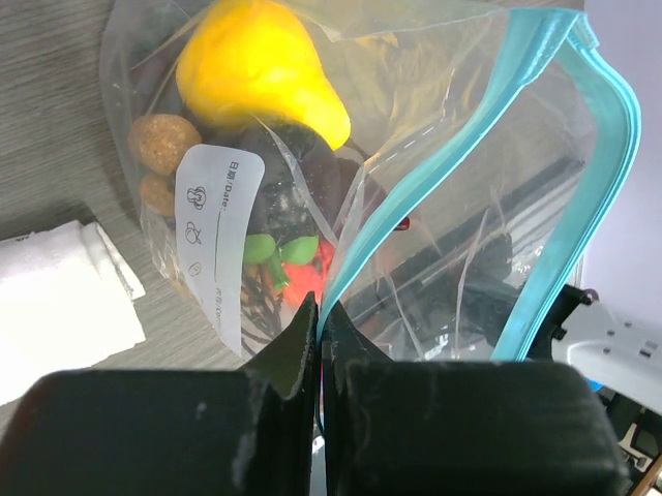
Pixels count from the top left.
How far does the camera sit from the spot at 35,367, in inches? 8.6 in.
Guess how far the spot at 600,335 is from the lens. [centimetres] 37.3 cm.
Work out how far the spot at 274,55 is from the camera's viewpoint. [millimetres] 203 mm.
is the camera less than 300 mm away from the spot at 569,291 No.
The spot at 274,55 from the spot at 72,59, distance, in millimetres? 124 mm.
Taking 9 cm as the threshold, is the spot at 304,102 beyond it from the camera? Yes.
